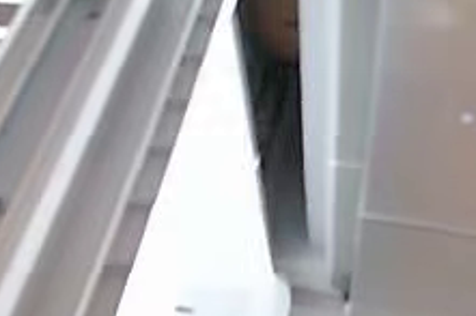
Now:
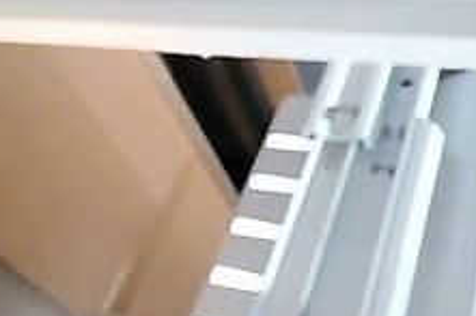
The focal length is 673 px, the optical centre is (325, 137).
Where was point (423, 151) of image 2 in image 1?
[132, 0]
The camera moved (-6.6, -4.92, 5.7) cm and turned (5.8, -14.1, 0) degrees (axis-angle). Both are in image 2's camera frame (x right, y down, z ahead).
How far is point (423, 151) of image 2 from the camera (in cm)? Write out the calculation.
Match in image 1: (132, 0)
Lens distortion: small
Without the rotation = (132, 0) rotated by (-5.8, 14.1, 0) degrees = (304, 74)
Disparity in x = 304 − 423 = -119 px
Pixels from centre = 304 − 325 = -21 px
Depth = (focal length × move right − pixels from centre × move ahead) ÷ disparity = (673 × (-6.6) − (-21) × 5.7) ÷ (-119) = (-4441.8 − (-119.7)) ÷ (-119) = -4322.1 ÷ (-119) = 36.3 cm
